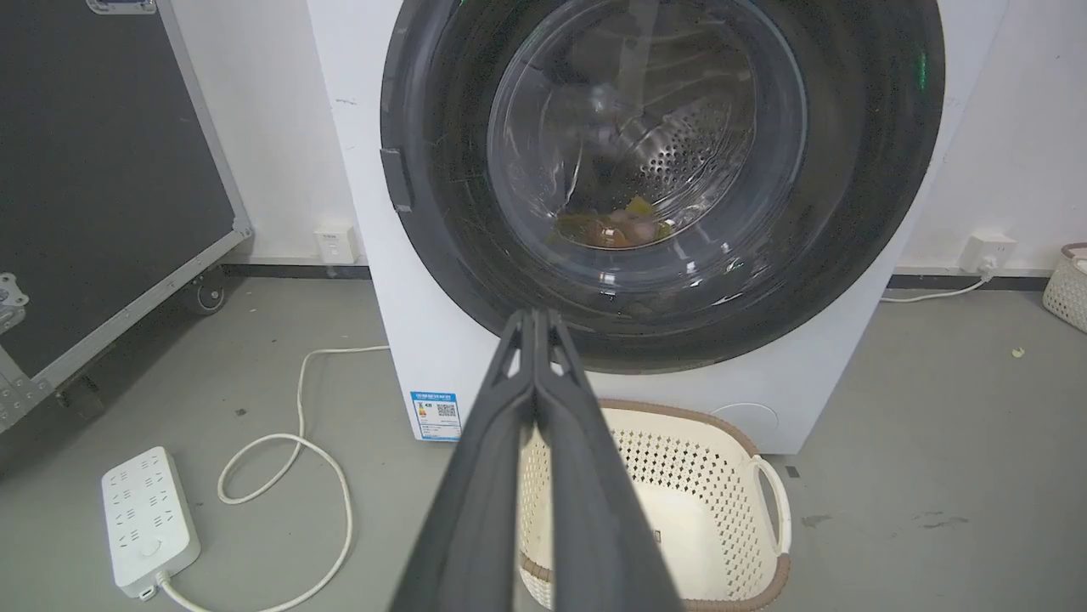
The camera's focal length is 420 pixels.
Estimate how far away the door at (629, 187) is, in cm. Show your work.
Real span ≈ 48.8 cm
Endpoints: (388, 187), (917, 187)
Span in pixels = 917 - 388 = 529 px
Distance from the camera = focal length × real span / span in pixels = 420 × 48.8 / 529 = 38.7 cm
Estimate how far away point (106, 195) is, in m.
0.729
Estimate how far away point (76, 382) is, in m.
0.726
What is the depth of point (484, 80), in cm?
38.6
